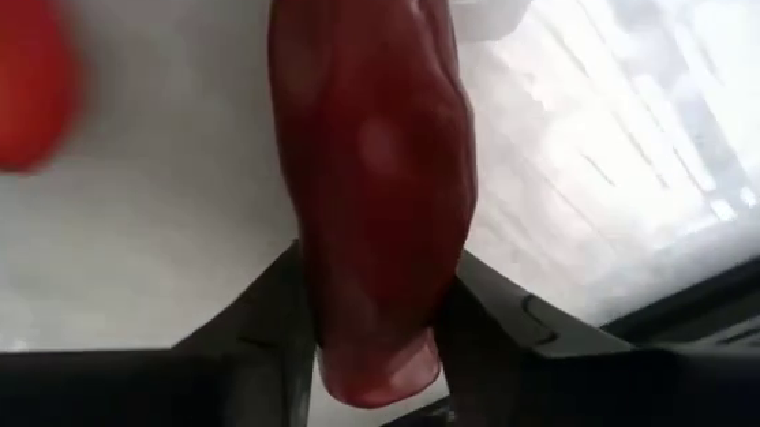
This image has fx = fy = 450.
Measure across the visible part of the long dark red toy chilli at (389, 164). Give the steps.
Actual span ~ 3.4 cm
Opposite edges: (285, 177), (473, 155)
Span in pixels = sqrt((473 - 285)**2 + (177 - 155)**2) = 189 px
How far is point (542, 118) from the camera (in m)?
0.123
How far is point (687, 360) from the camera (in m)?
0.037
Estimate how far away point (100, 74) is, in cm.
10.1
